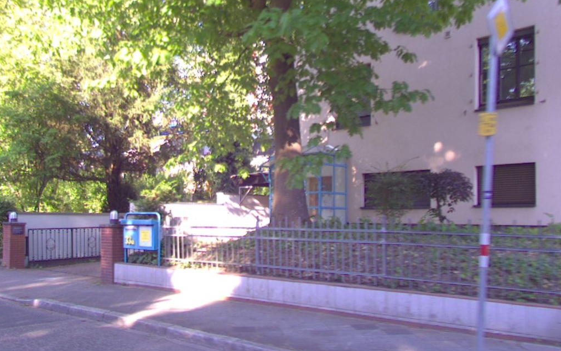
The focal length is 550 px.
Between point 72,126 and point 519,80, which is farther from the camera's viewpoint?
point 519,80

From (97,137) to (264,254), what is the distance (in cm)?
1026

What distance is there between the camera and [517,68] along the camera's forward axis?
1444 centimetres

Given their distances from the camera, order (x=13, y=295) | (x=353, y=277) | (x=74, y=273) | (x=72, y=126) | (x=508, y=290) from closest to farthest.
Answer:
(x=508, y=290) < (x=353, y=277) < (x=13, y=295) < (x=74, y=273) < (x=72, y=126)

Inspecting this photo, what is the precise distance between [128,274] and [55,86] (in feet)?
24.0

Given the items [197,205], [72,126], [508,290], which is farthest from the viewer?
[197,205]

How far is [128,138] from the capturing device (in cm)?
1786

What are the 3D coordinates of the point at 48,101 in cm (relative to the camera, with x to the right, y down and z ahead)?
(-655, -204, 1515)

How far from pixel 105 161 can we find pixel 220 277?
1058cm

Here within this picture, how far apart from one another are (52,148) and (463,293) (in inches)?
496

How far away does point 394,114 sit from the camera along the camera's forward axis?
16.3 meters

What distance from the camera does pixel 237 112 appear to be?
14.1m

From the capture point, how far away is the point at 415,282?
727 centimetres

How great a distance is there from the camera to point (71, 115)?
52.4ft

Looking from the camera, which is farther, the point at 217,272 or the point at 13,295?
the point at 13,295

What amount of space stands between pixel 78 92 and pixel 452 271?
12607 millimetres

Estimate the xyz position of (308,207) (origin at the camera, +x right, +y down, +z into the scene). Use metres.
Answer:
(0.56, 0.64, 11.35)

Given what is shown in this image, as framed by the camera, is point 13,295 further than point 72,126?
No

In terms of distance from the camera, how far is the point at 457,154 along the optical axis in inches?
594

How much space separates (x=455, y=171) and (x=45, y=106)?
36.4 ft

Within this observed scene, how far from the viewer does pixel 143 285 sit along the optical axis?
1033 centimetres

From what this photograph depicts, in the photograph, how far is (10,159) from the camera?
14.9 metres

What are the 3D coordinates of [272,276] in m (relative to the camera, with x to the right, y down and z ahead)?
(-0.14, 1.50, 8.41)
